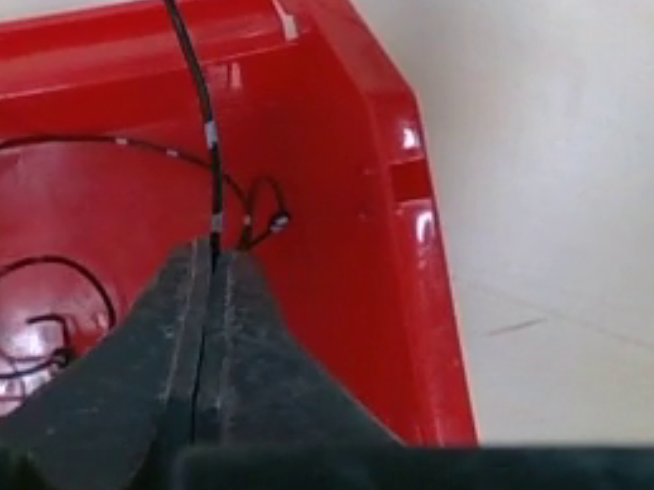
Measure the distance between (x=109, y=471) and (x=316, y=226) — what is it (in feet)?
0.53

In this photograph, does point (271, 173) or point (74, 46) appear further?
point (271, 173)

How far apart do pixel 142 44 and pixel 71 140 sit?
0.125 feet

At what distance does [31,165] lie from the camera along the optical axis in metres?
0.24

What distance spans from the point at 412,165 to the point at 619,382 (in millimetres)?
115

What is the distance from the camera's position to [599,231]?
268 millimetres

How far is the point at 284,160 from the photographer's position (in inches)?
9.58

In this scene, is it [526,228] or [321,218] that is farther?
[526,228]

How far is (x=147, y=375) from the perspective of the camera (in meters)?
0.10

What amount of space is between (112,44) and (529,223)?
0.12 meters

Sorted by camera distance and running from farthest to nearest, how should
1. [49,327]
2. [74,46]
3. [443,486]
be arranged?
1. [49,327]
2. [74,46]
3. [443,486]

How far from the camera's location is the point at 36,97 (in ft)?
0.67

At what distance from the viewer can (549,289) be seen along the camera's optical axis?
10.46 inches

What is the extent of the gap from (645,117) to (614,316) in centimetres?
5.4

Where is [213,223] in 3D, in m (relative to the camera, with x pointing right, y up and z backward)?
(-0.029, 0.006, -0.247)

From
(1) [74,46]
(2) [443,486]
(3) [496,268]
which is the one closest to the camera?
(2) [443,486]

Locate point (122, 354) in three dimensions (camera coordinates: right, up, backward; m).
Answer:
(-0.021, -0.011, -0.101)

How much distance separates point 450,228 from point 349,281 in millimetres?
57

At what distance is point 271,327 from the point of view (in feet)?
0.36

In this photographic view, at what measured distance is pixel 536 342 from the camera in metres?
0.27

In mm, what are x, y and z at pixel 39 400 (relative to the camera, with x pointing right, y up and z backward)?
(-26, -14, -90)

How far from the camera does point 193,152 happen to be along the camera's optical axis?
0.25 meters
